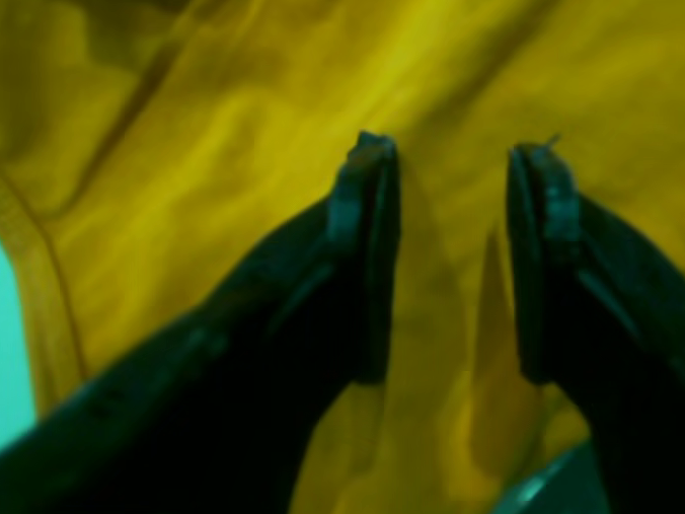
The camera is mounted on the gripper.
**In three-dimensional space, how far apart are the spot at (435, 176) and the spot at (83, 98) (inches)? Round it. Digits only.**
4

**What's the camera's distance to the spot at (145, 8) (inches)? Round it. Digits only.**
6

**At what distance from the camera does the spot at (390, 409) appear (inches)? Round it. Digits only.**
6

